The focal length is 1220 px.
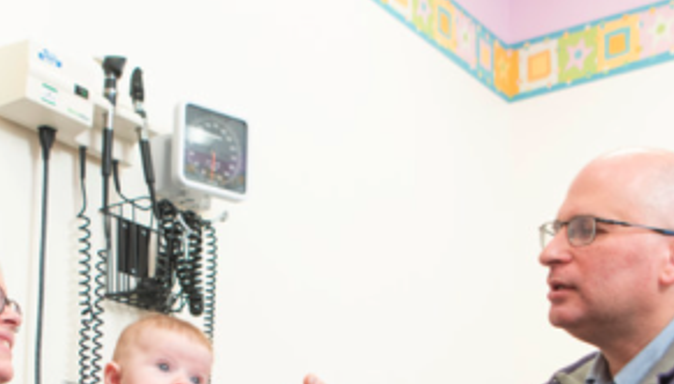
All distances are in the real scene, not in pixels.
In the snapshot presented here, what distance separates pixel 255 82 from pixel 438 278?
1.14 metres

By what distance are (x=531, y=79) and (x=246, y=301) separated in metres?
2.10

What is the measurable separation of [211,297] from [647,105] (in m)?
2.19

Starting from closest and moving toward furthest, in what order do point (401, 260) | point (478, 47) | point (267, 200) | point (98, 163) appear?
1. point (98, 163)
2. point (267, 200)
3. point (401, 260)
4. point (478, 47)

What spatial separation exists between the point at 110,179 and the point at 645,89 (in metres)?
2.43

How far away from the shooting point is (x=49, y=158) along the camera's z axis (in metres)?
2.61

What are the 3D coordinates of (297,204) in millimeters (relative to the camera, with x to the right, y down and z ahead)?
(-113, 37, 3447)

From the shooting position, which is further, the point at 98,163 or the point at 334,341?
the point at 334,341

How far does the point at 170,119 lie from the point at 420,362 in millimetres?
1399

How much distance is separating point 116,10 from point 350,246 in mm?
1117

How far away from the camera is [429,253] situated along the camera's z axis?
4.13 meters

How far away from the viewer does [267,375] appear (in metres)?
3.18

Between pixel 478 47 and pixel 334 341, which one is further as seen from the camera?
pixel 478 47

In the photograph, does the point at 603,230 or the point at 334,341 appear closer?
the point at 603,230

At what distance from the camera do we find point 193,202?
9.52 feet

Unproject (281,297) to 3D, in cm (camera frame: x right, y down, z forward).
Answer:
(-15, 28, 329)

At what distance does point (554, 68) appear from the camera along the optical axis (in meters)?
4.80

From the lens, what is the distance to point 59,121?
8.37ft

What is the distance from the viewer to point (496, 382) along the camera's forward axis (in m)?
4.43

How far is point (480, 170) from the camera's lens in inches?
180

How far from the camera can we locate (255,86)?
3.37 m

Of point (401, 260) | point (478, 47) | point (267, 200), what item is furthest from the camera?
point (478, 47)

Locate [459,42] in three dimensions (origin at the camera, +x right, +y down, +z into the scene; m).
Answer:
(0.44, -0.54, 4.57)
